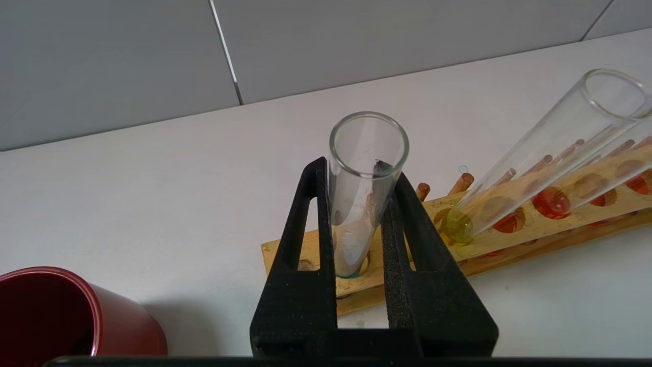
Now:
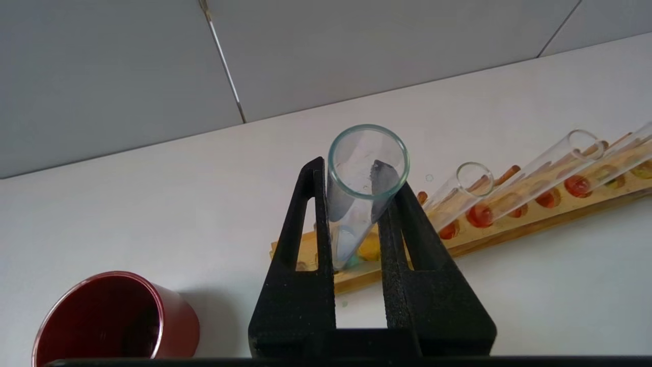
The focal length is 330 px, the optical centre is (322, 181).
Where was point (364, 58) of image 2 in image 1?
[382, 30]
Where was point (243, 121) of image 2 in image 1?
[240, 103]
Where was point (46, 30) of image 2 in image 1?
out of view
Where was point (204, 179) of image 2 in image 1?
[189, 168]
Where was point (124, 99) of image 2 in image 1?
[93, 64]
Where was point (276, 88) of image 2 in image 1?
[278, 62]
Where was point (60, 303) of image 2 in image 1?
out of view
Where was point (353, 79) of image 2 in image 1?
[369, 57]
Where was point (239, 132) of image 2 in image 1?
[235, 115]
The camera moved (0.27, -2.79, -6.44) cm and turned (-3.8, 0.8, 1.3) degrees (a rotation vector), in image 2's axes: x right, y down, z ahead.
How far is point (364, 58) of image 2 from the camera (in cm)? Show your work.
In image 1: (382, 30)
Lens distortion: small
Corrected for the turn = (382, 30) rotated by (3.8, -0.8, -1.3) degrees = (375, 2)
Shift in y = 2 - 58 = -56 px
Pixels from centre = 2 - 181 = -179 px
Depth = (focal length * move down - pixels from centre * move ahead) / shift = (330 * (-2.79) - (-179) * (-6.44)) / (-56) = (-920.7 - 1152.76) / (-56) = -2073.46 / (-56) = 37.0 cm
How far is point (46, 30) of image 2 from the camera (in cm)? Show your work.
In image 1: out of view, so can't triangulate
Depth ≈ 24.1 cm
